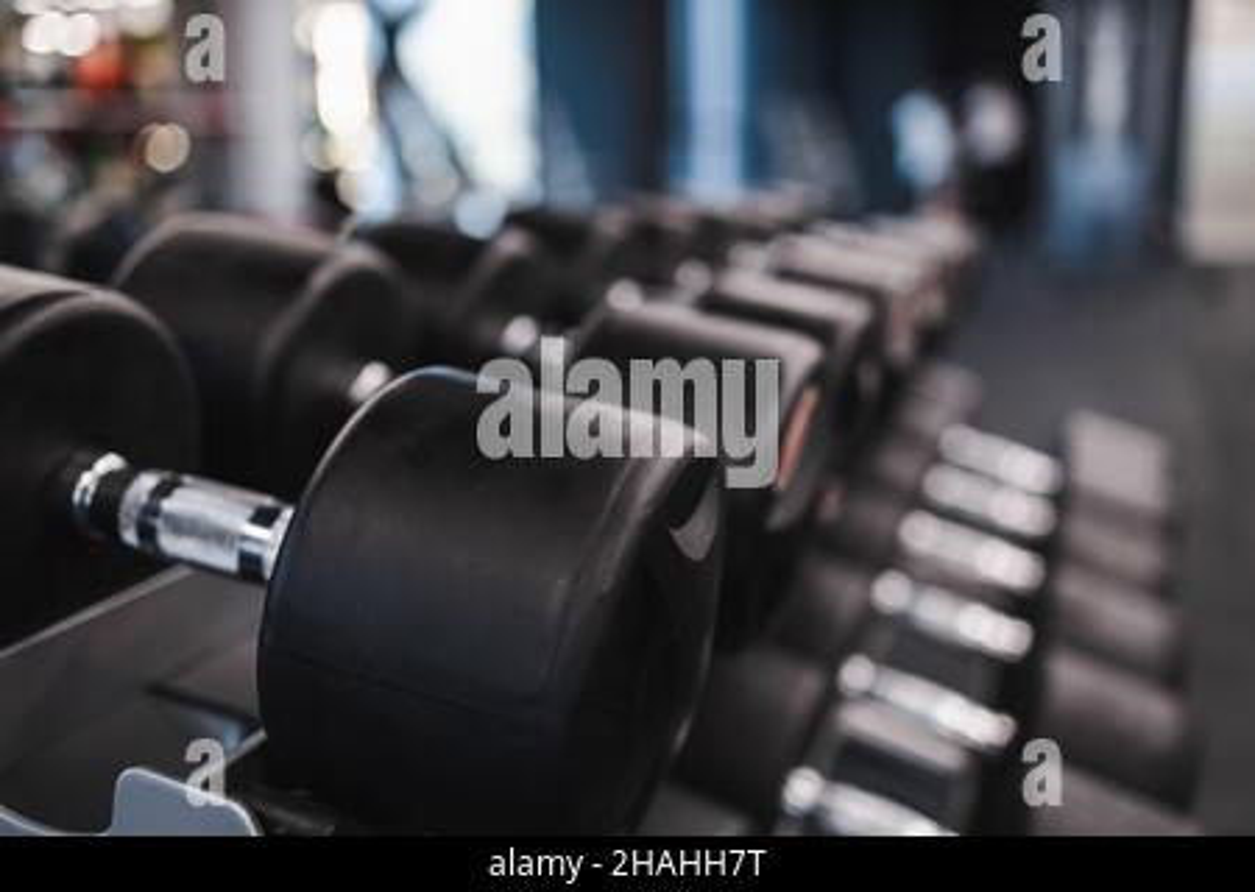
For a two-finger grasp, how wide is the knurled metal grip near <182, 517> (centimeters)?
3.5
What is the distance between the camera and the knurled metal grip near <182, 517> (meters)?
0.852
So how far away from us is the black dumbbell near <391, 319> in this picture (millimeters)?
1088
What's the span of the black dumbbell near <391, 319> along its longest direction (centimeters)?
34.5
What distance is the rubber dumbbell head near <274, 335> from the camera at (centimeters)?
99.4
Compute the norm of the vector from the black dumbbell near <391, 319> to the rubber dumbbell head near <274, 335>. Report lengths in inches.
4.1
